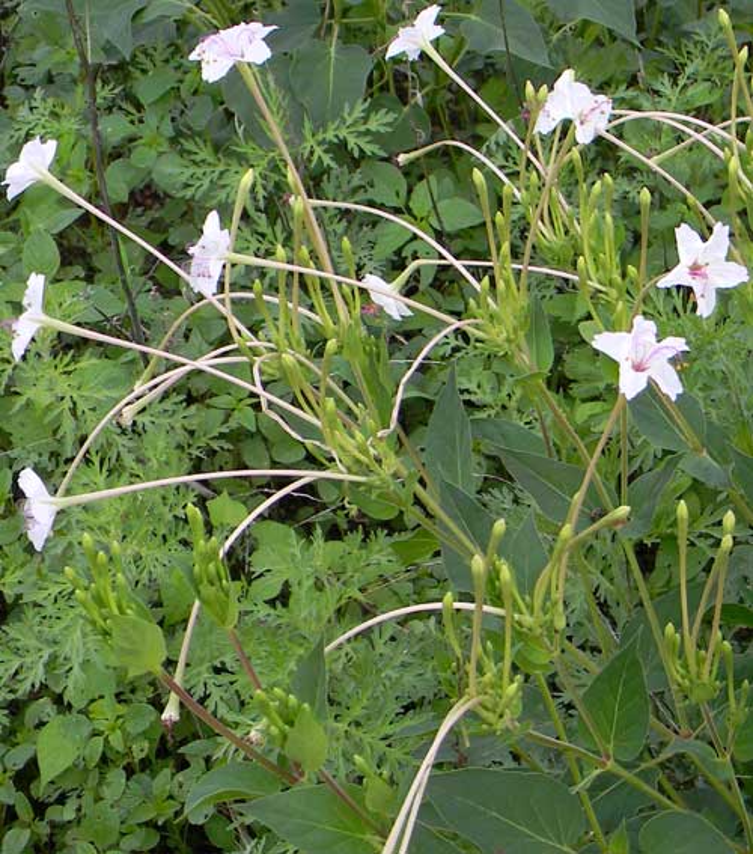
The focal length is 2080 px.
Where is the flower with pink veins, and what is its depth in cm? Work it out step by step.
Location: (704, 265)
Edges: (688, 226), (710, 314)
Size in the image = √((710 - 688)² + (314 - 226)²) = 91 px
True size ≈ 3.0 cm
Distance = focal length × true size / size in the image = 2080 × 3.0 / 91 = 68.6 cm
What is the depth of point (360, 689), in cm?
86.3
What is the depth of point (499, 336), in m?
0.741
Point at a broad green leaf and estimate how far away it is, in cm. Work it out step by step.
Location: (508, 811)
Edges: (428, 791), (585, 827)
Size in the image = √((585 - 428)² + (827 - 791)²) = 161 px
True size ≈ 5.4 cm
Distance = focal length × true size / size in the image = 2080 × 5.4 / 161 = 69.8 cm
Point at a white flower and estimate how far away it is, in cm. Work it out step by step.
Location: (643, 357)
Edges: (600, 333), (681, 383)
Size in the image = √((681 - 600)² + (383 - 333)²) = 95 px
True size ≈ 3.0 cm
Distance = focal length × true size / size in the image = 2080 × 3.0 / 95 = 65.7 cm
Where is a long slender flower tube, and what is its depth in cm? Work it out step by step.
Location: (51, 505)
Edges: (24, 508), (365, 478)
Size in the image = √((365 - 24)² + (508 - 478)²) = 342 px
True size ≈ 11.6 cm
Distance = focal length × true size / size in the image = 2080 × 11.6 / 342 = 70.5 cm
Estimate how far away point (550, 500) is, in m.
0.791
